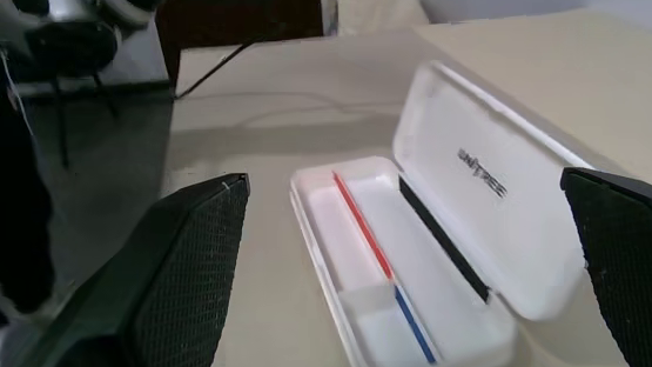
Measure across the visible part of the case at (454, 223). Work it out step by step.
Real span ≈ 15.0 cm
Edges: (336, 324), (553, 140)
Apparent span = √((553 − 336)² + (324 − 140)²) = 285 px
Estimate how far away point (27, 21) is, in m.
0.349
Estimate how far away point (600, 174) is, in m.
0.092
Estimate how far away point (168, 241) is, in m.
0.067
